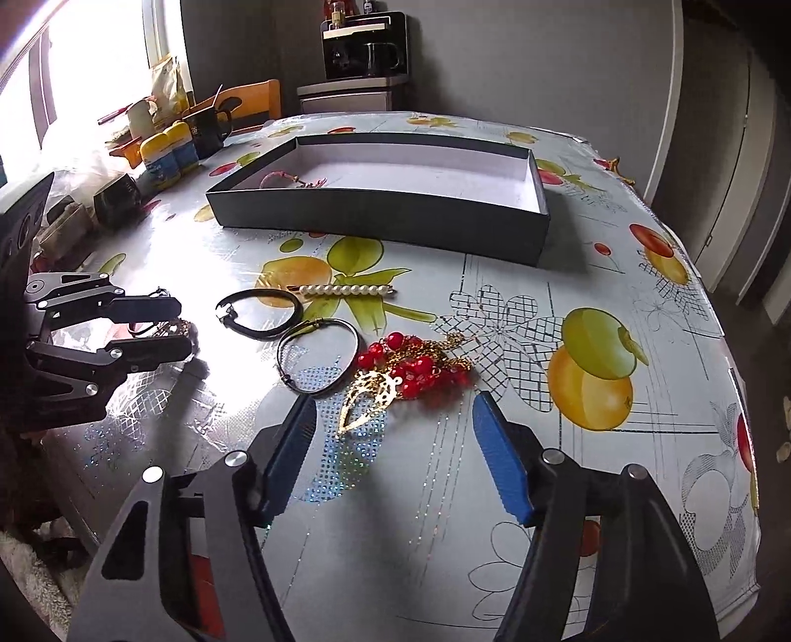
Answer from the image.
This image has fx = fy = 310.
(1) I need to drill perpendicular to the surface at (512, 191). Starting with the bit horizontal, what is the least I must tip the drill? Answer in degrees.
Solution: 89°
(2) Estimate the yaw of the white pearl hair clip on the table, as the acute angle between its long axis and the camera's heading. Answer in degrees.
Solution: 83°
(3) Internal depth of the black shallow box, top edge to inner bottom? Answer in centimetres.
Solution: 4 cm
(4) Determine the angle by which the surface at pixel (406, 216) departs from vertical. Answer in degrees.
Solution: 3°
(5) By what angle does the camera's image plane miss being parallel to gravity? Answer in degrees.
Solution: 49°
